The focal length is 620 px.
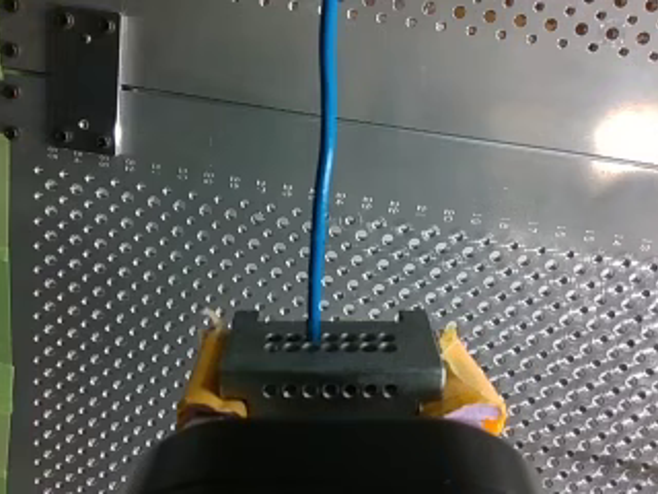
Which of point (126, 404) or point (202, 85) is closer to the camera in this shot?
point (202, 85)

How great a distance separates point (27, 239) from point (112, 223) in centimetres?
7.2

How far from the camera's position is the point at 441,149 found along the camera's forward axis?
44.1 centimetres

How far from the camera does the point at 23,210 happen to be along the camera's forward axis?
1.582 ft

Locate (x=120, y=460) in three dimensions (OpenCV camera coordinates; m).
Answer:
(-0.182, 0.186, 0.535)

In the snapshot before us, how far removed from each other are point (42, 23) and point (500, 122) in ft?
1.085

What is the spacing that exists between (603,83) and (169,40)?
0.976ft

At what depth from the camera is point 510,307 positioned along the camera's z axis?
1.537 feet

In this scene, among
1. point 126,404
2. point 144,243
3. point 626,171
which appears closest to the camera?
point 626,171

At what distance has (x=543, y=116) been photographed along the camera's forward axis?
1.409 ft

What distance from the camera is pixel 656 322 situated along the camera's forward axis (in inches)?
18.10

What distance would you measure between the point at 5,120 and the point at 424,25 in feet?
1.030

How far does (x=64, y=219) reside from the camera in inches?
18.96

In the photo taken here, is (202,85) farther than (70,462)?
No

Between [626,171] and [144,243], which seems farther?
[144,243]

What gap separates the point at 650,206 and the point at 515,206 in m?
0.092

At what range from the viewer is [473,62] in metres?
0.425

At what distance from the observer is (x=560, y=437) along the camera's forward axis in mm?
494

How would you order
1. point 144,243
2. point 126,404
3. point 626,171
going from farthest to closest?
point 126,404 > point 144,243 > point 626,171

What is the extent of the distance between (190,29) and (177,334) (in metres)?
0.232

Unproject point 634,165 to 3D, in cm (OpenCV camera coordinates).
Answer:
(21.0, -5.6, 43.3)

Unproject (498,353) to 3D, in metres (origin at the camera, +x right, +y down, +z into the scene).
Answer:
(0.131, 0.082, 0.477)

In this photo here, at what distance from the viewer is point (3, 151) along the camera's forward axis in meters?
0.471
